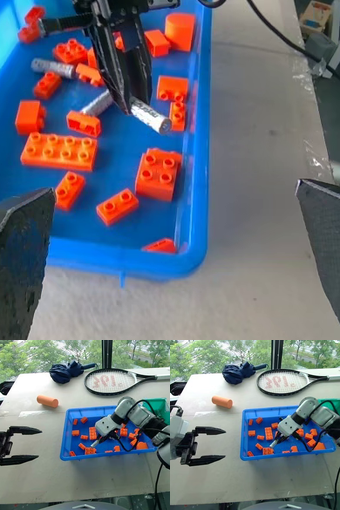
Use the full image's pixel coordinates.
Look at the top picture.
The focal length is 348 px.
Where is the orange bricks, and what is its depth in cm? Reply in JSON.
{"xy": [59, 150], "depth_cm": 28.6}
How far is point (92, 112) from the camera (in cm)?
31.4
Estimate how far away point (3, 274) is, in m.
0.066
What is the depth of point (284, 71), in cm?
38.6
